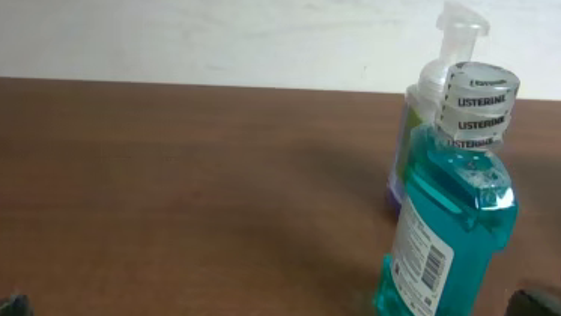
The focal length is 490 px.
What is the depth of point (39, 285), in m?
0.319
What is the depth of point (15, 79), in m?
0.613
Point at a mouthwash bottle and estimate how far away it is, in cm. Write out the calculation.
Position in the image: (457, 217)
Edges: (402, 210), (510, 233)
Apparent size = √((510 − 402)² + (233 − 210)²) = 110 px
True size ≈ 5.3 cm
Depth = focal length × true size ÷ apparent size = 490 × 5.3 ÷ 110 = 23.6 cm
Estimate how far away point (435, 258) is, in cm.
24.1
